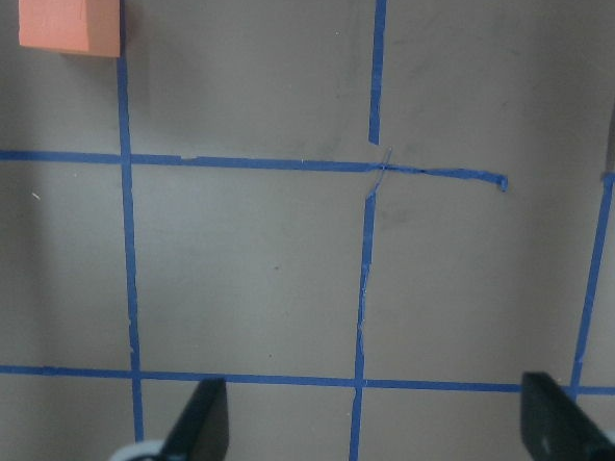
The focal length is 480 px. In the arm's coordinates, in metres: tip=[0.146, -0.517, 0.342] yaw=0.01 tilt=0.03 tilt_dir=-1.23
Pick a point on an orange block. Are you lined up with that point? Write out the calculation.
Orange block: at (68, 7)
Going straight down, the gripper lands at: (346, 226)
Gap right in the picture ≈ -0.228 m
Gap up in the picture ≈ 0.199 m
Picture right, in the arm's axes = (cos(yaw), sin(yaw)) = (cos(0.01), sin(0.01)) = (1.000, 0.010)
Picture up, in the arm's axes = (-sin(yaw), cos(yaw)) = (-0.010, 1.000)
Move = gap right × picture right + gap up × picture up = -0.228 × (1.000, 0.010) + 0.199 × (-0.010, 1.000) = (-0.230, 0.197) m
New position = tip + move = (0.146, -0.517) + (-0.230, 0.197) = (-0.084, -0.320) m
Length of the move = √((-0.230)² + 0.197²) = 0.303 m
Lined up (within 0.02 m)? 0.303 ≥ 0.02, so no
